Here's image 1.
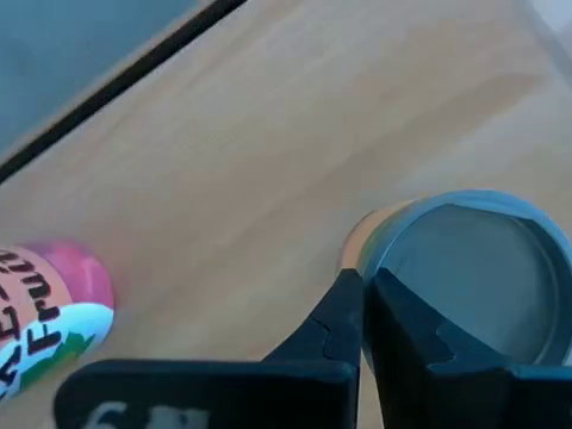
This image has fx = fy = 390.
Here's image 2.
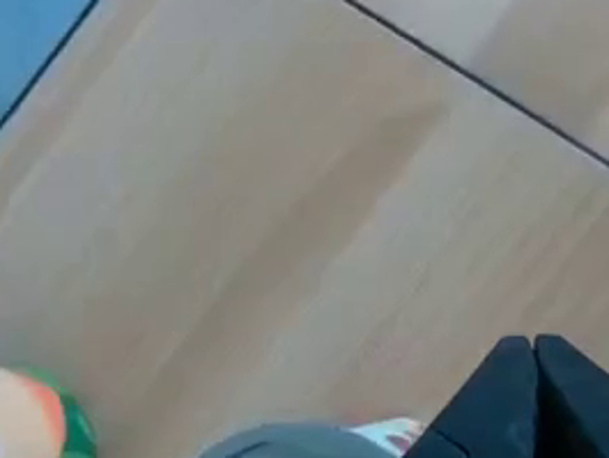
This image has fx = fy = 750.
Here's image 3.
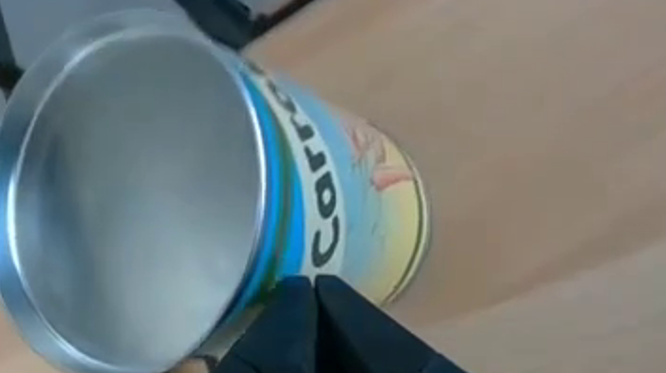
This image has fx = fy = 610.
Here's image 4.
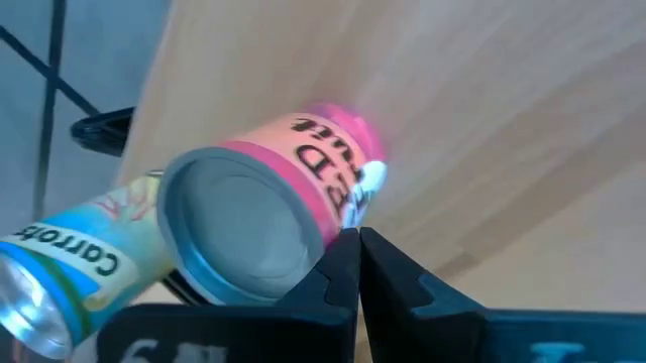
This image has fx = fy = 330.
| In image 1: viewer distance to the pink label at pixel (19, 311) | 0.150m. |
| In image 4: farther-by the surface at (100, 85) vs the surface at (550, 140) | 1.363m. |
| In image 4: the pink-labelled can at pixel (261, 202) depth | 0.117m. |
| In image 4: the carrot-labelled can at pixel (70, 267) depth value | 0.152m. |
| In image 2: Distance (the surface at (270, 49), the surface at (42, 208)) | 0.081m. |
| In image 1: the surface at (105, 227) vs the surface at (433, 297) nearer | The surface at (433, 297). |
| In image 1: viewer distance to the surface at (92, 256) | 0.202m. |
